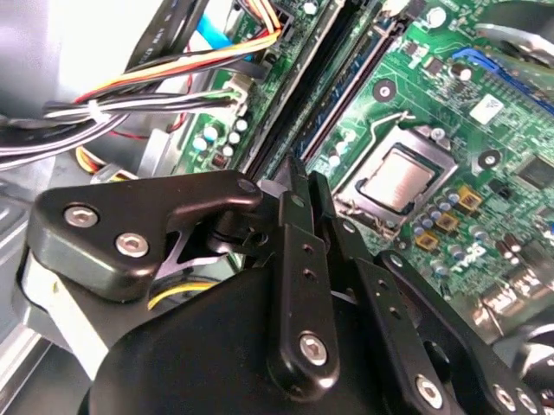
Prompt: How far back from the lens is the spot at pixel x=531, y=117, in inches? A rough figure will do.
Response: 7 in.

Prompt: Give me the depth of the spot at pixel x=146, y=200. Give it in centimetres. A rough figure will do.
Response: 9 cm.

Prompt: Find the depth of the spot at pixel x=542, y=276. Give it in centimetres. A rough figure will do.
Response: 21 cm.

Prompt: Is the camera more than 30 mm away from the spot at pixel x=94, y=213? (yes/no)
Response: Yes.

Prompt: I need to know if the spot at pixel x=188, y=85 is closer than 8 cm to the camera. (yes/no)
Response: No.

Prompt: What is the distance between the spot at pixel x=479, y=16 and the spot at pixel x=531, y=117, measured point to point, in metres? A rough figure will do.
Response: 0.06 m.

